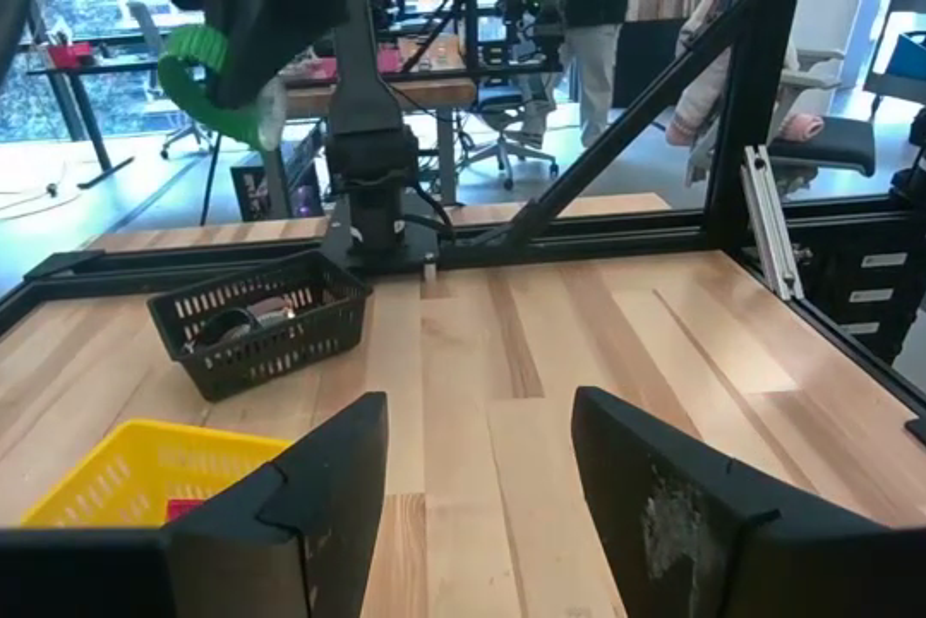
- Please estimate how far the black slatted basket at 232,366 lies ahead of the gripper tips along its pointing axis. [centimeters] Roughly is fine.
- 28 centimeters
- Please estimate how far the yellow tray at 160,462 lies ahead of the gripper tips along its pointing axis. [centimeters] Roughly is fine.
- 17 centimeters
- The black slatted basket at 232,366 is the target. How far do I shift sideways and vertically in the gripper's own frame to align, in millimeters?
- left 165 millimeters, down 125 millimeters
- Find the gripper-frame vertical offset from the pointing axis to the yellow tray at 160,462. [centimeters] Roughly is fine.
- down 13 centimeters
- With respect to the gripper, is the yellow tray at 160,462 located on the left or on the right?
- left
